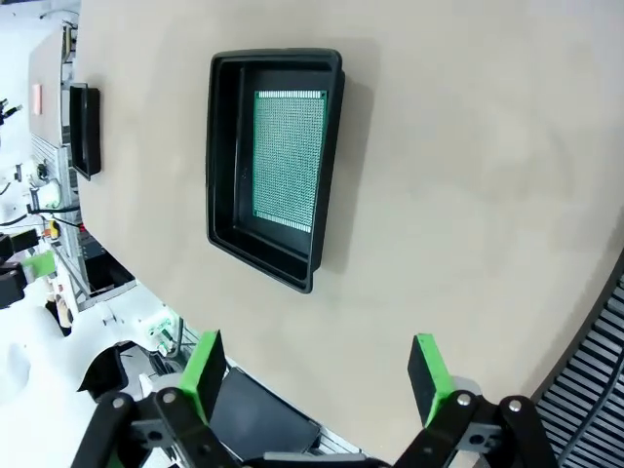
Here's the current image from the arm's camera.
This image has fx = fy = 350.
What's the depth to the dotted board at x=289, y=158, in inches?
11.6 inches
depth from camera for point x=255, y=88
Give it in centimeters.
29.5 centimeters
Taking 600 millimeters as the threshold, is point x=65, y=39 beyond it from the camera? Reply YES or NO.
YES
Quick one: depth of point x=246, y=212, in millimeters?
347 millimeters
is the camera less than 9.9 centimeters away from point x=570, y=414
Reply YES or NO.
NO
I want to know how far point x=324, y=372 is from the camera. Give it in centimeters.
34.8 centimeters
